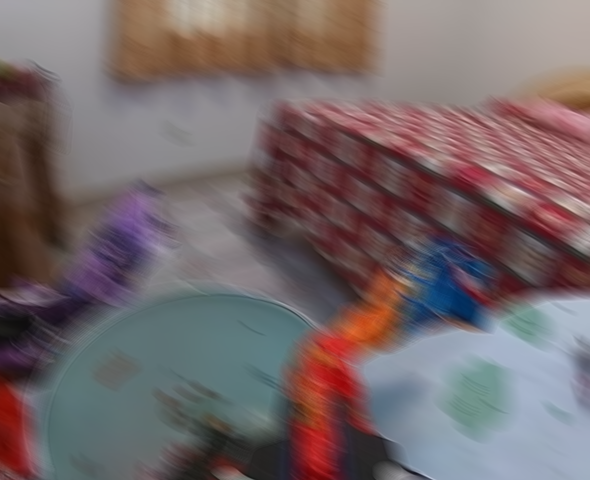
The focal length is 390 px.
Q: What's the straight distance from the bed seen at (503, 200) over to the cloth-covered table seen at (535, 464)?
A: About 22.3 inches, straight-line.
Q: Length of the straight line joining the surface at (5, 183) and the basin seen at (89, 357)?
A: Straight line: 27.7 inches.
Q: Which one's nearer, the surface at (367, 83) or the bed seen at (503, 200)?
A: The bed seen at (503, 200).
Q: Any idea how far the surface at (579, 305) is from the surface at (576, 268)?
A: It comes to 10.5 inches.
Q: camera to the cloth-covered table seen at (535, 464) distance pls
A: Somewhere near 6.5 inches.
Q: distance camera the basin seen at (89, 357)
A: Roughly 10.8 inches.
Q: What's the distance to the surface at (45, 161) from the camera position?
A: Depth: 54.9 inches.
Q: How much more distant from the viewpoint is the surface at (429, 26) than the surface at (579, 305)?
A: I'd say 82.6 inches.
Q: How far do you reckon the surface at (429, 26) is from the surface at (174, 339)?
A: Looks like 113.0 inches.
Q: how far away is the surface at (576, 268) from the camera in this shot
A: Its depth is about 20.0 inches.
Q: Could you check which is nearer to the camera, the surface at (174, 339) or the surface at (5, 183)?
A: The surface at (174, 339) is closer to the camera.
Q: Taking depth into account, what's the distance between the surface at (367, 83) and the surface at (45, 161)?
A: The distance is about 78.0 inches.
